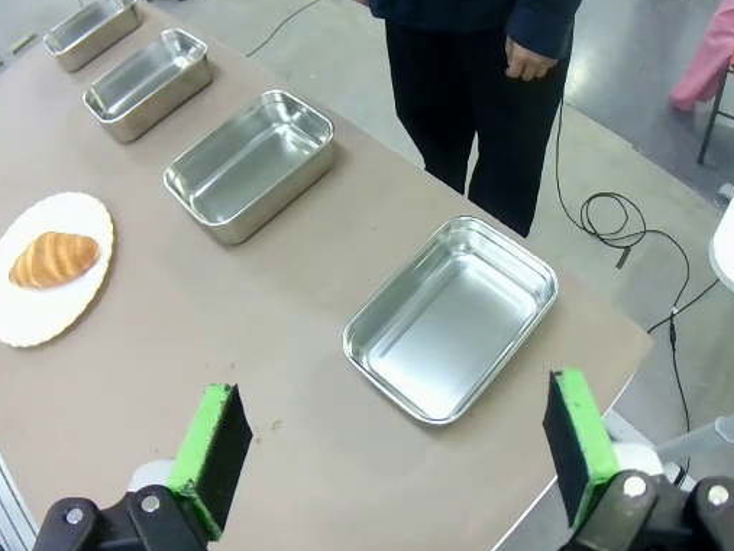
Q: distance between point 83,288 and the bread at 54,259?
My estimate is 5.6 cm.
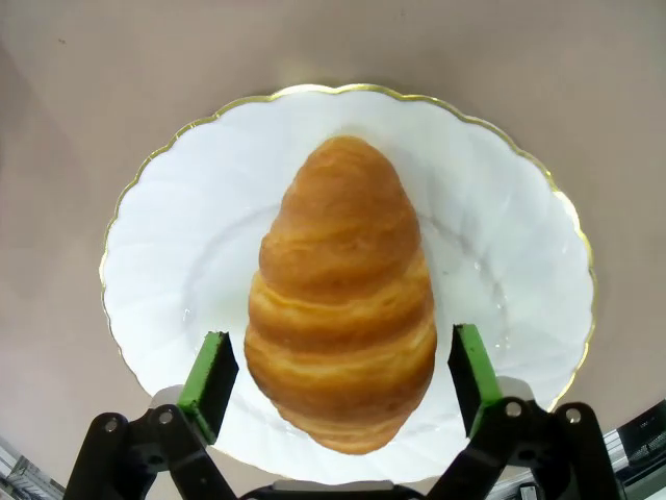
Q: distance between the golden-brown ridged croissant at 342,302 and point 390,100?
My estimate is 6.5 cm.
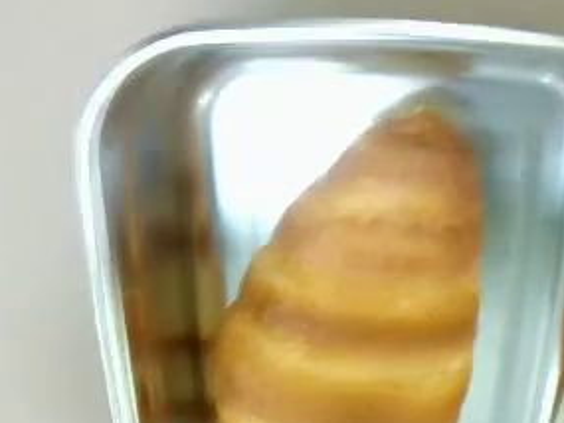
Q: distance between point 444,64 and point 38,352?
My estimate is 14.9 cm.
